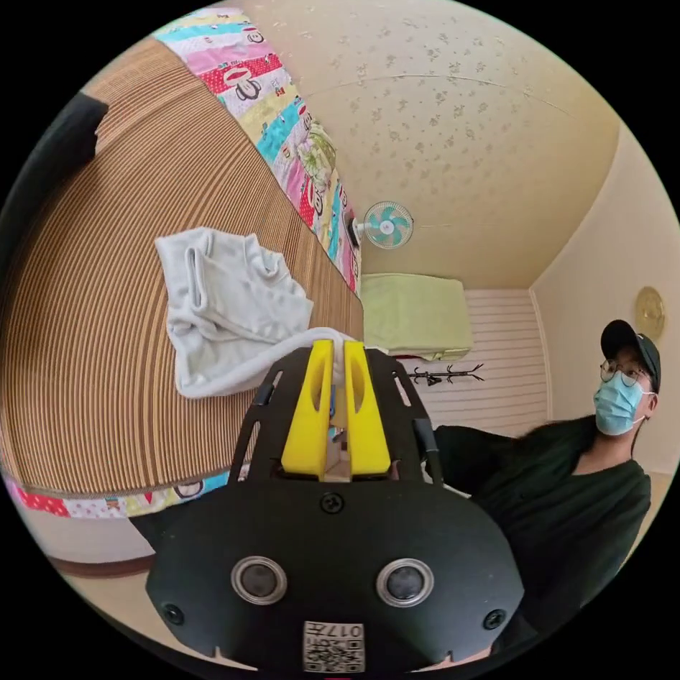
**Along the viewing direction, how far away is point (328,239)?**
103.4 centimetres

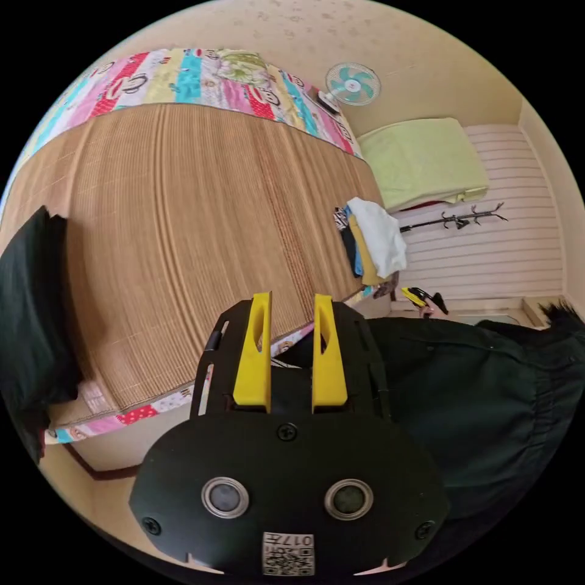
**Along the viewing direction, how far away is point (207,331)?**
40.4 centimetres

